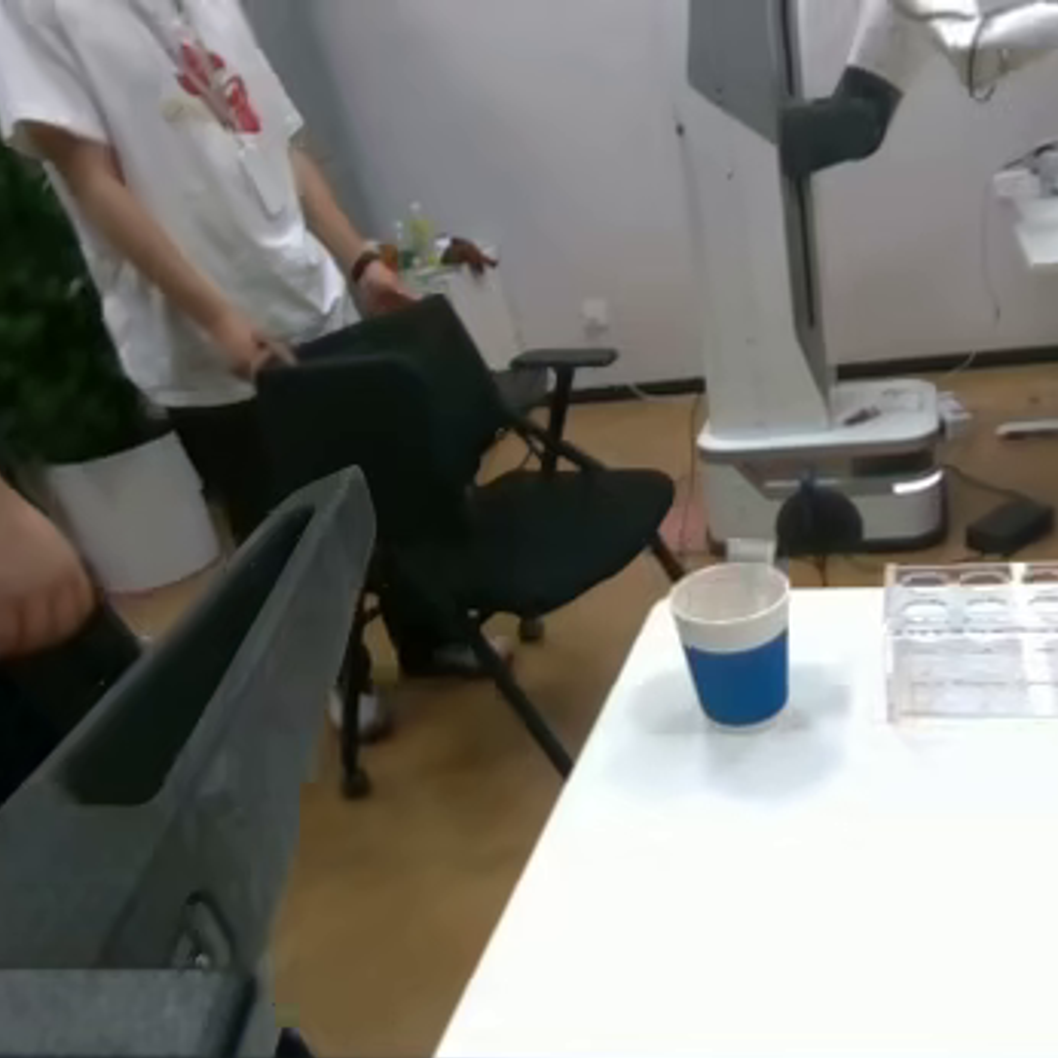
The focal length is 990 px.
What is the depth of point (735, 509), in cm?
240.1
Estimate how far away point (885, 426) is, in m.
2.297
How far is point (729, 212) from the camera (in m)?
2.133
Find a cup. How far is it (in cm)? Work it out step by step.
Location: (729, 600)
Edge pixels: (729, 564), (729, 726)
Span in the image = 726 - 564 = 162 px
True span ≈ 10.7 cm
Depth = focal length * true span / span in the image = 990 * 10.7 / 162 = 65.4 cm
